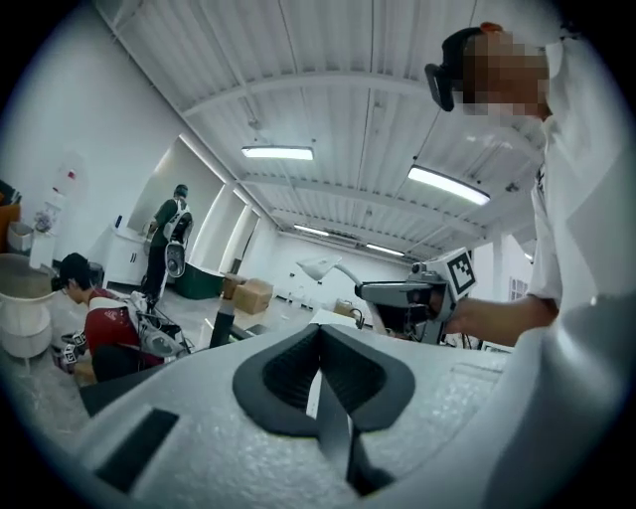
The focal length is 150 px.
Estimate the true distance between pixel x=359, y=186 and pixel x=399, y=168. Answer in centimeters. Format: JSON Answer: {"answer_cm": 82.9}
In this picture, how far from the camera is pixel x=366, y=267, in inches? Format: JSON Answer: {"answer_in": 188.6}
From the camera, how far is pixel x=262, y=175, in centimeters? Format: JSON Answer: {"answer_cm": 306.0}
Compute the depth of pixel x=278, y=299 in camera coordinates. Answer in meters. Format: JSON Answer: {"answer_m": 4.867}
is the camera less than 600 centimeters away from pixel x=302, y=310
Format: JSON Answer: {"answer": true}
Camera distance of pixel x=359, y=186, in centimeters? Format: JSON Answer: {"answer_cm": 256.5}
